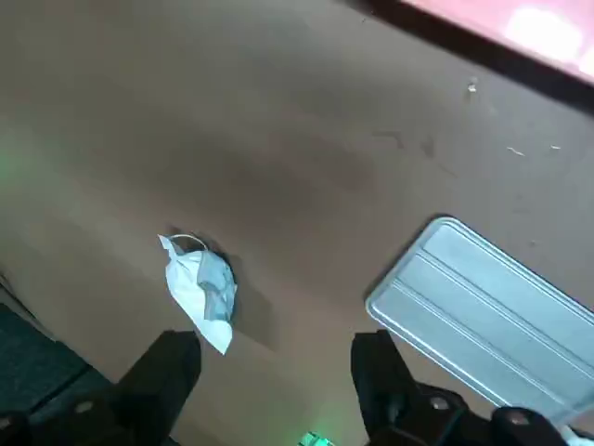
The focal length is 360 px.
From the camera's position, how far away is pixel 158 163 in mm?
469

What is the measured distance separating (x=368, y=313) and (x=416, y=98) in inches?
9.50

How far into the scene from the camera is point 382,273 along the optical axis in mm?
402

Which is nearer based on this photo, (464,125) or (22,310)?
(464,125)

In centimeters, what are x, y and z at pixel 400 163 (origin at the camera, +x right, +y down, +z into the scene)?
(9.9, -6.2, 35.4)

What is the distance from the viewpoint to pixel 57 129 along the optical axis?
519 mm

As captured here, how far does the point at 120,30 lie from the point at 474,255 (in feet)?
1.549

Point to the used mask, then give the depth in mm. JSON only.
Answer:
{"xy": [200, 287], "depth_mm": 423}

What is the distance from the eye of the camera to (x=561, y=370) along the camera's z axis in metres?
0.361

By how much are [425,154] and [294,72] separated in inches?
6.07

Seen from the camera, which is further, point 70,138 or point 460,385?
point 70,138

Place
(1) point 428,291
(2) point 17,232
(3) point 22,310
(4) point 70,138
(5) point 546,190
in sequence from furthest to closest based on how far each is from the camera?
(3) point 22,310, (2) point 17,232, (4) point 70,138, (1) point 428,291, (5) point 546,190

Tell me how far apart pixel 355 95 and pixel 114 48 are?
30.7cm

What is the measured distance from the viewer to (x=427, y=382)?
42.8cm

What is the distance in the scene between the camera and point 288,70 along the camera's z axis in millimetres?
364

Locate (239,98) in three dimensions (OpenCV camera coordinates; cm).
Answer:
(-6.6, -14.2, 39.4)

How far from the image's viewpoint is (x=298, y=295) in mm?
456

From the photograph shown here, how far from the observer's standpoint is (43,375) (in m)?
0.721
